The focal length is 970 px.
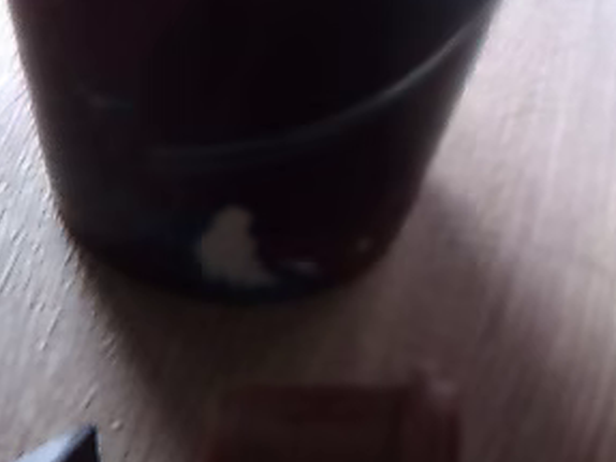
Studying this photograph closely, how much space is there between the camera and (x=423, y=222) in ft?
0.61

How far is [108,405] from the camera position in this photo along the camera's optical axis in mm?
151

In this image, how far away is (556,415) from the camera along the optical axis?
16.1 cm

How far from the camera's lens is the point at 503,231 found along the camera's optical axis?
0.618ft

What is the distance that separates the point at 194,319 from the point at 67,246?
2.6cm

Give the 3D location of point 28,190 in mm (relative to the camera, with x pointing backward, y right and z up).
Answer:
(-178, -50, 7)

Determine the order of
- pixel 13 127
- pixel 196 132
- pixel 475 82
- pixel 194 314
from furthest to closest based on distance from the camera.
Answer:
pixel 475 82 > pixel 13 127 > pixel 194 314 > pixel 196 132

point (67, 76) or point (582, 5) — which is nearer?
point (67, 76)

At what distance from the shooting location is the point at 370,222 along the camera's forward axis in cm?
16.1

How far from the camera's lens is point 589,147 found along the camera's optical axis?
0.21 m

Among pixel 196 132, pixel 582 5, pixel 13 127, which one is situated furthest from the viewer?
pixel 582 5

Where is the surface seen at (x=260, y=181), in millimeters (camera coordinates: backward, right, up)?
(-141, -7, 7)

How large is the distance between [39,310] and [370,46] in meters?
0.07

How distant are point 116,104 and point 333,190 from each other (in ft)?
0.11

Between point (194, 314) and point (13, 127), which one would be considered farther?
point (13, 127)

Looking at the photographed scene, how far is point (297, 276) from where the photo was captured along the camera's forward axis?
16.3 cm

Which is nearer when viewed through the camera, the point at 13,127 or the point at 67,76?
the point at 67,76

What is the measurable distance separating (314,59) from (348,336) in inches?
2.31

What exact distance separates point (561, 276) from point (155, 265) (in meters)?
0.08

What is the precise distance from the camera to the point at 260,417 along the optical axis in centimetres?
13.1

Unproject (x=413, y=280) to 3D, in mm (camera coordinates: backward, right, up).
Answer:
(-176, 19, -9)

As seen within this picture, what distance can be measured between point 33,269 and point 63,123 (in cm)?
3.1

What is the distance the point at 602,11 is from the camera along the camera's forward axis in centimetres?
24.5
